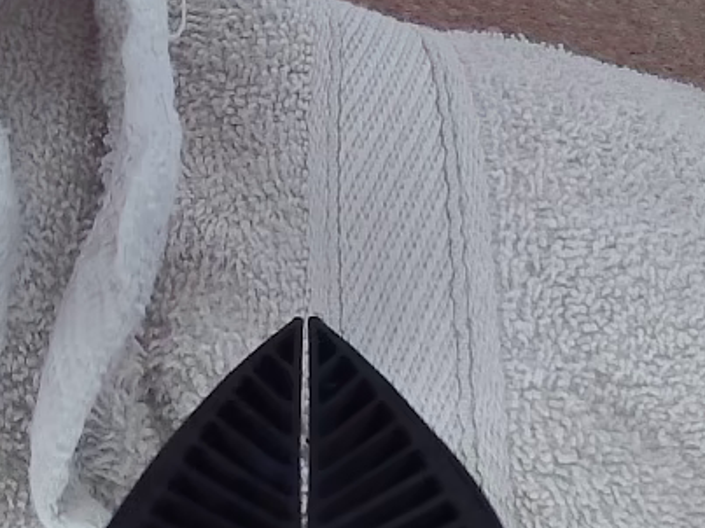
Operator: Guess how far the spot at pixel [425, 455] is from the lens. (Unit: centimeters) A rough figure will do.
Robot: 11
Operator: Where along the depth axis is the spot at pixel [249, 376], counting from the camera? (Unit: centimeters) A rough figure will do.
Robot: 12
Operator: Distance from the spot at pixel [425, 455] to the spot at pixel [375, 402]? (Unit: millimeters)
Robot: 12
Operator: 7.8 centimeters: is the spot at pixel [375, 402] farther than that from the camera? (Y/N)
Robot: Y
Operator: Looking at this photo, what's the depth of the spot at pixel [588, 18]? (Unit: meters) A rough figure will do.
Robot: 0.19
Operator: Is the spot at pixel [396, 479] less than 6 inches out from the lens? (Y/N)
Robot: Y
